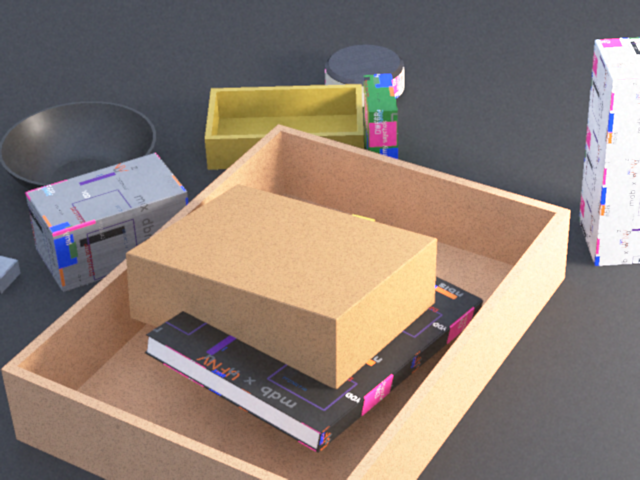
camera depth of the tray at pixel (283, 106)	1.5 m.
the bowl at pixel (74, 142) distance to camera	1.5 m.
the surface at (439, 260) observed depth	1.3 m.
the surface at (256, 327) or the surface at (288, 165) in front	The surface at (256, 327).
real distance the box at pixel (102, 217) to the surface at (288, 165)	0.2 m.
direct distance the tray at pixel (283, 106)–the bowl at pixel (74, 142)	0.2 m.
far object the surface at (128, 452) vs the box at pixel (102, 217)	The box at pixel (102, 217).
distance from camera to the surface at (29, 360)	1.1 m.
